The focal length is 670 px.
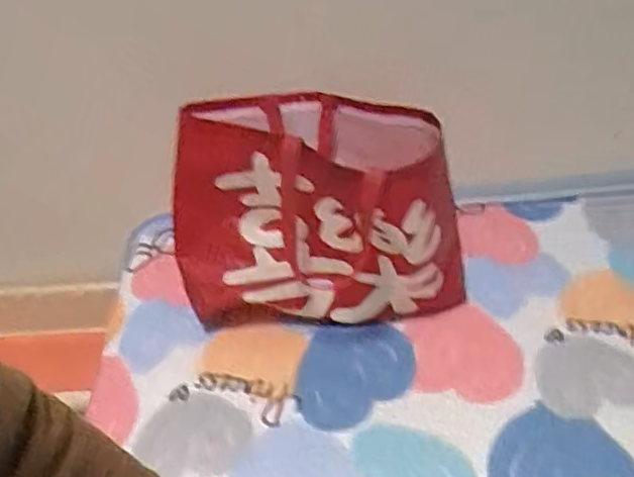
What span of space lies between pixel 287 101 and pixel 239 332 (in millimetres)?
383

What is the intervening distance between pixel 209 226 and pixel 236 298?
11.0cm

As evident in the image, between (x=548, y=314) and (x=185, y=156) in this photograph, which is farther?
(x=548, y=314)

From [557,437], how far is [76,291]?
798 millimetres

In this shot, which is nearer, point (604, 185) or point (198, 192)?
point (198, 192)

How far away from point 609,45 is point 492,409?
0.45 metres

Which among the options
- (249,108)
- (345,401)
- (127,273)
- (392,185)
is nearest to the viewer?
(392,185)

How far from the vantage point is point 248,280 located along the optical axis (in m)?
0.93

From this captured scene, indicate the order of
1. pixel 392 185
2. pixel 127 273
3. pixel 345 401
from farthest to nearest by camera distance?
pixel 127 273 > pixel 345 401 > pixel 392 185

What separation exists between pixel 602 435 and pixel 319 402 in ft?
1.14

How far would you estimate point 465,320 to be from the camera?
996 millimetres

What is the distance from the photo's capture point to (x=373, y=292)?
92.3cm

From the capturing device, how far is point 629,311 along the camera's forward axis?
95.4 cm

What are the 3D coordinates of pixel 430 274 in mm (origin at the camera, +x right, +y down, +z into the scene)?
(152, 48, 896)

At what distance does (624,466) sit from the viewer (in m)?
0.78

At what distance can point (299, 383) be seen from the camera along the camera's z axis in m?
0.90

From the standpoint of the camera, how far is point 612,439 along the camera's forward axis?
80.4cm

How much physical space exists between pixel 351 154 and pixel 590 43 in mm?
468

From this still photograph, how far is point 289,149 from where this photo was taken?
0.83m

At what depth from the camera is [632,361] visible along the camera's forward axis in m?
0.89

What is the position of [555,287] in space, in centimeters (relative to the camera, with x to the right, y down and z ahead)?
(35.5, 7.3, 99.8)

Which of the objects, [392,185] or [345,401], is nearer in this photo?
[392,185]

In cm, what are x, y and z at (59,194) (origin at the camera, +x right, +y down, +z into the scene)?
(-38.9, -6.6, 101.2)
